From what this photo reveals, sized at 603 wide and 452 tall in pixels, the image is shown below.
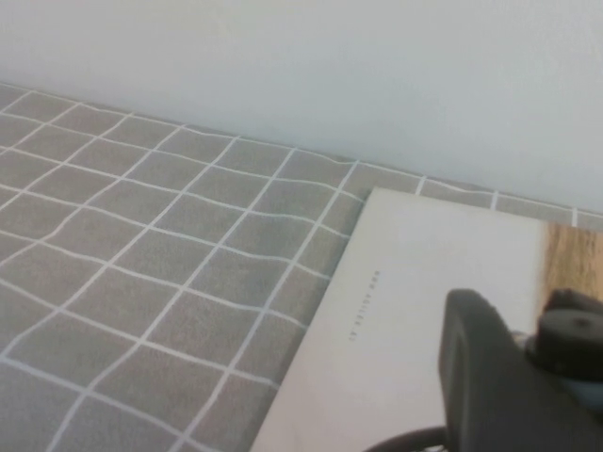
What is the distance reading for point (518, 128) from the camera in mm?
366

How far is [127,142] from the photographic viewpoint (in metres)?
0.432

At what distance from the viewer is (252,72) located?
416 millimetres

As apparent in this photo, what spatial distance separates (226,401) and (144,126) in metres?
0.269

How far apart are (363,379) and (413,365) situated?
0.026m

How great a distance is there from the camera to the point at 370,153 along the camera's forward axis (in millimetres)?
420

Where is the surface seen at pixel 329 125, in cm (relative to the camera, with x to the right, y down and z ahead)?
(2.6, -7.8, 41.8)

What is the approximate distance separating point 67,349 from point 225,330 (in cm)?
7.6

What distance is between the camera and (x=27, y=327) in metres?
0.289

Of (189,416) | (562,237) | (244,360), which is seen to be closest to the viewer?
(189,416)

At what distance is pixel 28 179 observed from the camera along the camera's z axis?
0.393 metres

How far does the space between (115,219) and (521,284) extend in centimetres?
24.4

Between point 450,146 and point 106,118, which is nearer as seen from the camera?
point 450,146

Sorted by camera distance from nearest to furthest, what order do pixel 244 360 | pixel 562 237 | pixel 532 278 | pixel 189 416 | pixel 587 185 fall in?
1. pixel 189 416
2. pixel 244 360
3. pixel 532 278
4. pixel 562 237
5. pixel 587 185

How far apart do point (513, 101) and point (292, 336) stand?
0.205 m

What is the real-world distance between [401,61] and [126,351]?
243 millimetres

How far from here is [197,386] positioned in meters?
0.261

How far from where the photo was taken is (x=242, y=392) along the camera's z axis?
0.848 ft

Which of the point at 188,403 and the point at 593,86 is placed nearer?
the point at 188,403

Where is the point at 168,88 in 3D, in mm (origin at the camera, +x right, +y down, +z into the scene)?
(-100, -115, 454)

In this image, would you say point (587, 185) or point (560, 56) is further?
point (587, 185)

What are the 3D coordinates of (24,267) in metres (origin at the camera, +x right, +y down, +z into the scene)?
(-0.152, 0.020, 0.323)

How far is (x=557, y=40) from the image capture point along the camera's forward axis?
32.5cm
